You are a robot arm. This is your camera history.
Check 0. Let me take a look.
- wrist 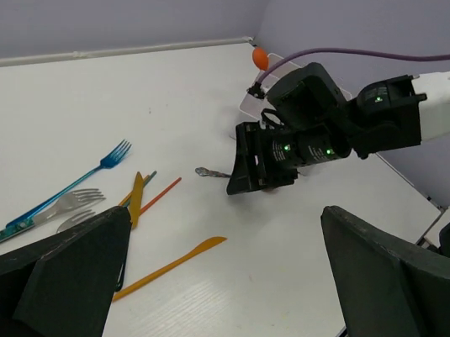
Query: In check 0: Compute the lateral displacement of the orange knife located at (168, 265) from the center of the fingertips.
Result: left 88 mm
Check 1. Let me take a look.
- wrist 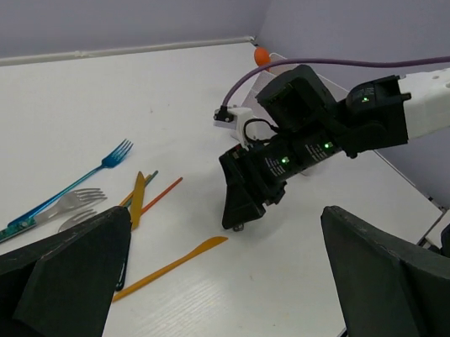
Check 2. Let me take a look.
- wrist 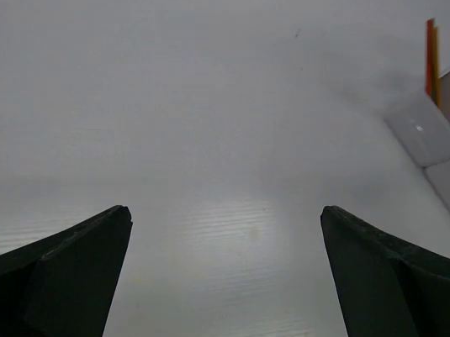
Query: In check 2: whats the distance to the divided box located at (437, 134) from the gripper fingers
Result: around 358 mm
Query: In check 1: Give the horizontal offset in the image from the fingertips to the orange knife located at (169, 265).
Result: left 86 mm
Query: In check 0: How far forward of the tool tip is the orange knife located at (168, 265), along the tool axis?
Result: around 105 mm
